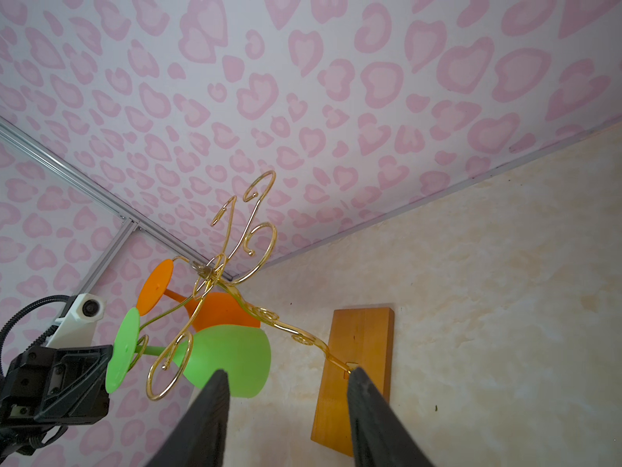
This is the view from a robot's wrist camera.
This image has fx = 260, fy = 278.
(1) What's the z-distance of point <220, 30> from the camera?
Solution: 43.6 centimetres
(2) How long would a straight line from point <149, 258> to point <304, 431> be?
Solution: 69.2 centimetres
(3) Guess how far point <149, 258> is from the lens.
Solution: 82.8 centimetres
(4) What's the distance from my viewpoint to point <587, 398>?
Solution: 29.8 centimetres
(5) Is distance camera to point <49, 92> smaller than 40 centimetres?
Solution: no
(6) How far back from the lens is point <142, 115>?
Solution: 56.8 centimetres
